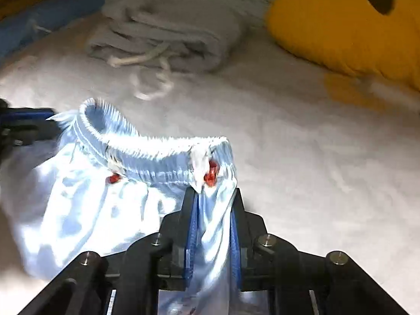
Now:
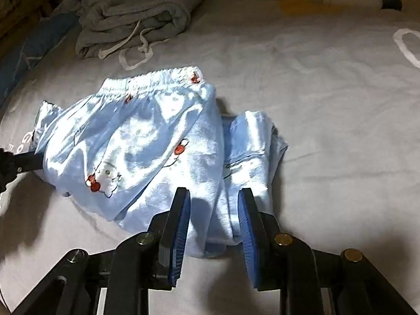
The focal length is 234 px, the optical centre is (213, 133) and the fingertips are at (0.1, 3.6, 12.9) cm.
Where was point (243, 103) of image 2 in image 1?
[272, 214]
